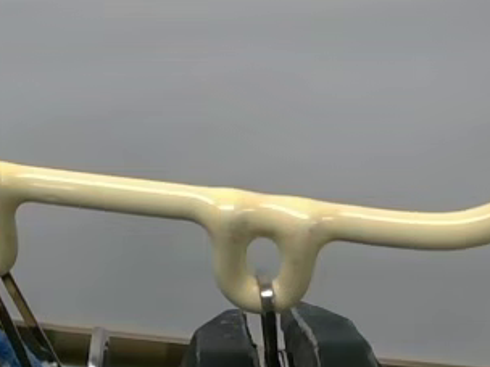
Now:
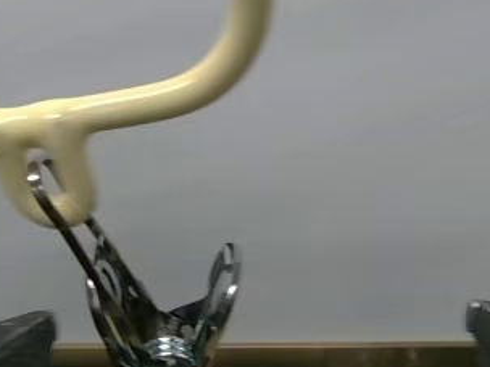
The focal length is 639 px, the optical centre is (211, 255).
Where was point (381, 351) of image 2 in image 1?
out of view
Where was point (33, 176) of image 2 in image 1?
moved
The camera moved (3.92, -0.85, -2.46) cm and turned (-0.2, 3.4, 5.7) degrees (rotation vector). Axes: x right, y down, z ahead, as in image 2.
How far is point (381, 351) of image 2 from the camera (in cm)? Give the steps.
Same point in image 1: out of view, so can't triangulate
Depth by eye ≈ 101.2 cm
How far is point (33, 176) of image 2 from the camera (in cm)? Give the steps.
Same point in image 1: it moved, so can't triangulate
Depth by eye ≈ 13.6 cm
